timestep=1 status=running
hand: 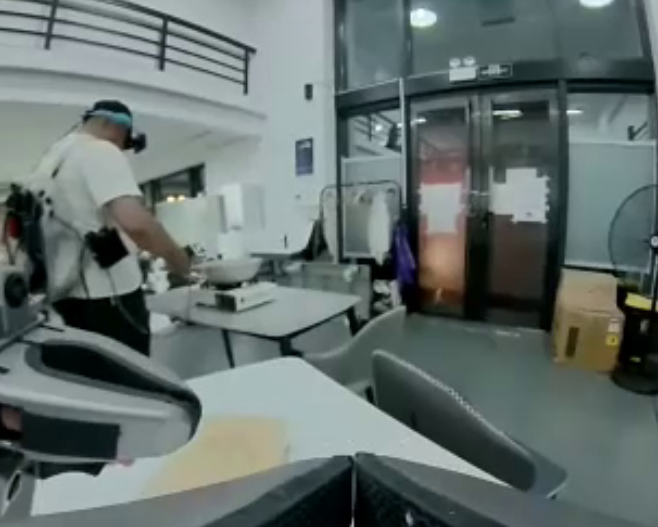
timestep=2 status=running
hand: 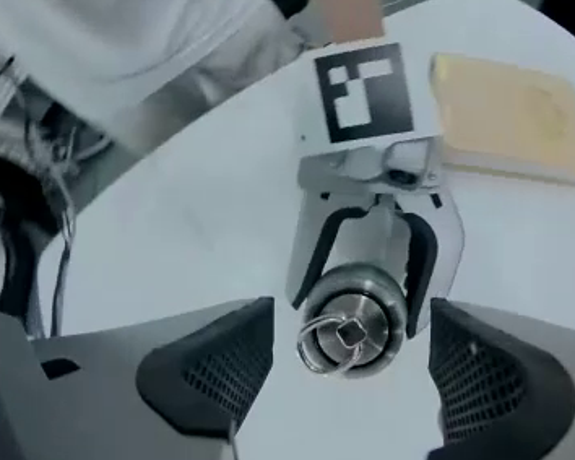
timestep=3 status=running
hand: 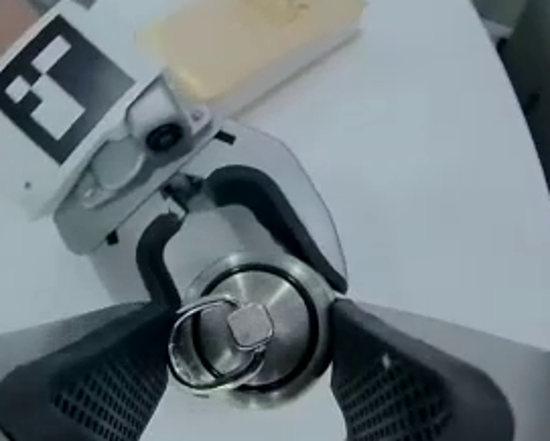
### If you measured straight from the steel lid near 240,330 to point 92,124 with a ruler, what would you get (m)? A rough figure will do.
0.1 m

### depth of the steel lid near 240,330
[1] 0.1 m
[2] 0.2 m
[1]

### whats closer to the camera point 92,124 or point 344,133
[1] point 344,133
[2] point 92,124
[2]

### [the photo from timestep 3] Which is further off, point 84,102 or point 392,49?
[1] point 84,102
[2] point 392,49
[2]

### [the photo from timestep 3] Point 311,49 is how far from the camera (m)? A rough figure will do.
0.3 m

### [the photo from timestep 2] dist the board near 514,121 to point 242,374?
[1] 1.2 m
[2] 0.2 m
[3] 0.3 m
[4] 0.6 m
[3]

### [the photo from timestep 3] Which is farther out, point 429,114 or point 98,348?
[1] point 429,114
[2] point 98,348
[1]

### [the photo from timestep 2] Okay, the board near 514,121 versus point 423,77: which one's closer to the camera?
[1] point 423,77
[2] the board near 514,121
[1]

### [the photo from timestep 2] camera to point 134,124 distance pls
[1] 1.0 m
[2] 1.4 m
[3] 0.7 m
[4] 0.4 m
[4]

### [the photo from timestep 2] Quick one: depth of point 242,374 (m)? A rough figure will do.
0.1 m

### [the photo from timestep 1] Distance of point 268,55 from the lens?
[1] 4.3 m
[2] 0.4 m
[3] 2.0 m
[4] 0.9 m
[1]

